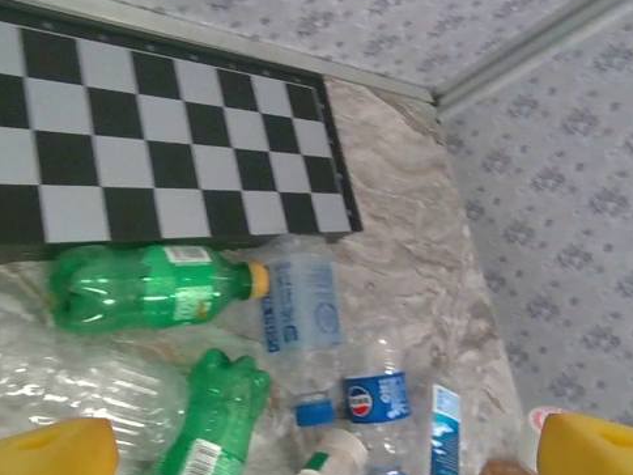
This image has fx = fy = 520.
Answer: to be horizontally centred in the photo, the checkerboard at pixel (140, 132) moves right.
Increasing the gripper's distance from the yellow-capped green bottle requires a lateral move to the right.
The vertical direction in the picture that takes the checkerboard at pixel (140, 132) to the yellow-capped green bottle is down.
